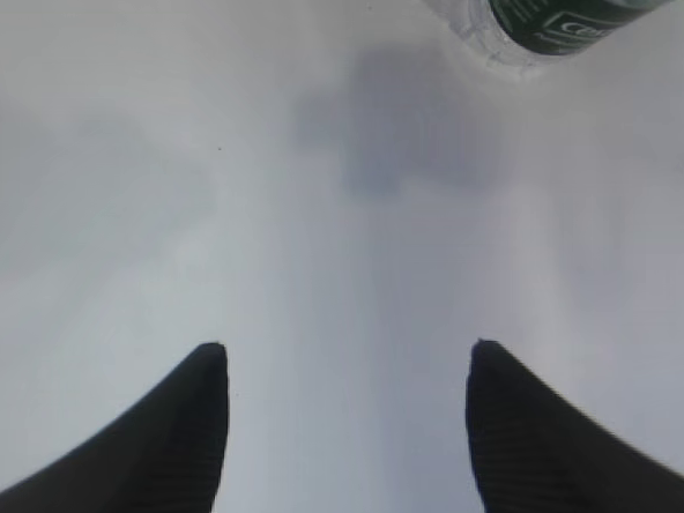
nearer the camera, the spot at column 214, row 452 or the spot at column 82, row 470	The spot at column 82, row 470.
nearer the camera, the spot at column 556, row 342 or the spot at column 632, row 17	The spot at column 632, row 17.
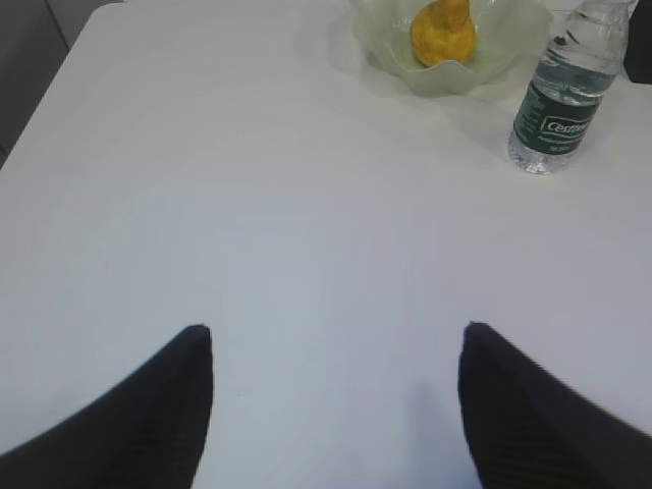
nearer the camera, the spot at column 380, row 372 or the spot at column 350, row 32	The spot at column 380, row 372.
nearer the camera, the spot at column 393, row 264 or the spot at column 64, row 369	The spot at column 64, row 369.
